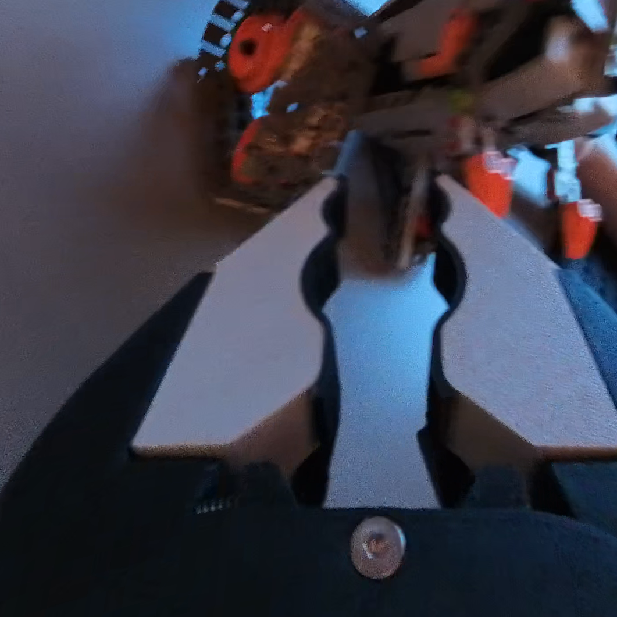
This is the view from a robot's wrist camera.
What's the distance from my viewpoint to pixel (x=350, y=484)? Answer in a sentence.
The estimated depth of pixel (x=350, y=484) from the camera is 0.201 m.
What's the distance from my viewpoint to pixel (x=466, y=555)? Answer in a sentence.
The estimated depth of pixel (x=466, y=555) from the camera is 0.053 m.
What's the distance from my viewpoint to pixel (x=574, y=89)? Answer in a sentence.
The estimated depth of pixel (x=574, y=89) from the camera is 0.131 m.
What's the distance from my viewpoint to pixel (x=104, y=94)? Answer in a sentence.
The estimated depth of pixel (x=104, y=94) from the camera is 0.192 m.
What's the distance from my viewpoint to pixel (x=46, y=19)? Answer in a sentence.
The estimated depth of pixel (x=46, y=19) from the camera is 0.188 m.
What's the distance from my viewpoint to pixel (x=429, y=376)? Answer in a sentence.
The estimated depth of pixel (x=429, y=376) from the camera is 0.078 m.
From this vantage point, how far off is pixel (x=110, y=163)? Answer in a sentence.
Pixel (x=110, y=163) lies at roughly 0.185 m from the camera.
